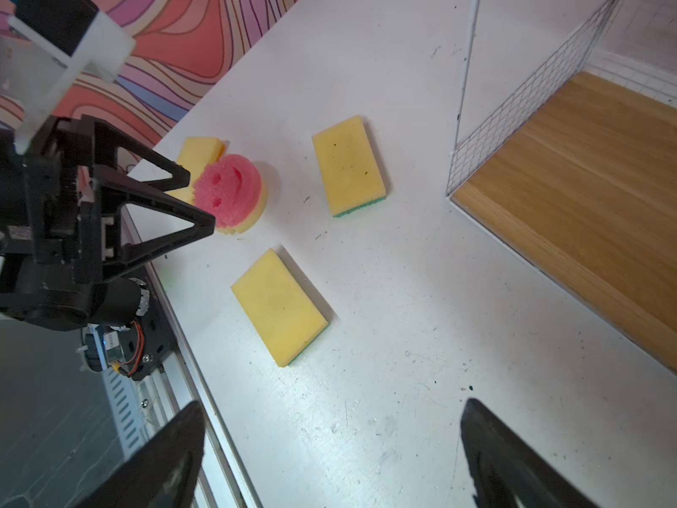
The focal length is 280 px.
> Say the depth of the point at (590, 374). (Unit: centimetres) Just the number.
24.3
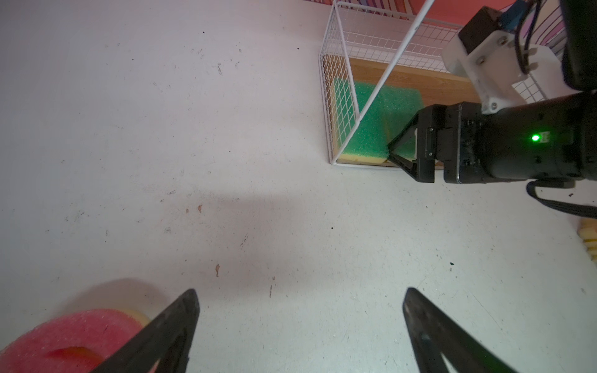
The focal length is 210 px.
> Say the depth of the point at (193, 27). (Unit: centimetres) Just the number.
33.2
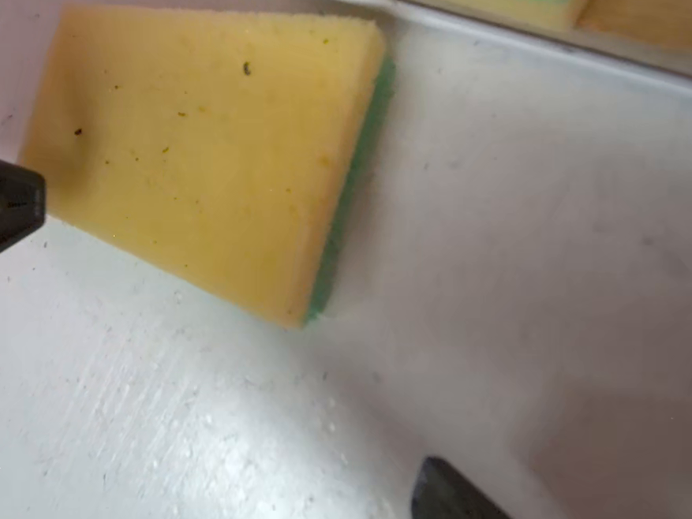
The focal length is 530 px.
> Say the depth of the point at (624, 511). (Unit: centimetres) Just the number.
12.7
